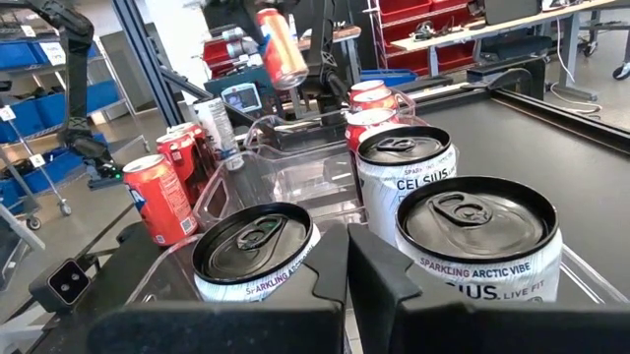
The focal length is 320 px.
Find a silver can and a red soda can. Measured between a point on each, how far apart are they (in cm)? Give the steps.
Silver can: pixel (408, 155), depth ≈ 17.5 cm
Red soda can: pixel (283, 59), depth ≈ 52.1 cm
Difference in the image plane ≈ 21.2 cm
Depth difference = 52.1 - 17.5 = 34.6 cm
Distance = sqrt(difference in the image plane^2 + depth difference^2) = sqrt(21.2^2 + 34.6^2) = 40.6 cm
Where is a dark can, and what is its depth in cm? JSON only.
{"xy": [479, 235], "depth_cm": 10.9}
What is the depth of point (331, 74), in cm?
68.4
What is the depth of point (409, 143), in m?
0.188
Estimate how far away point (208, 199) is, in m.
0.341
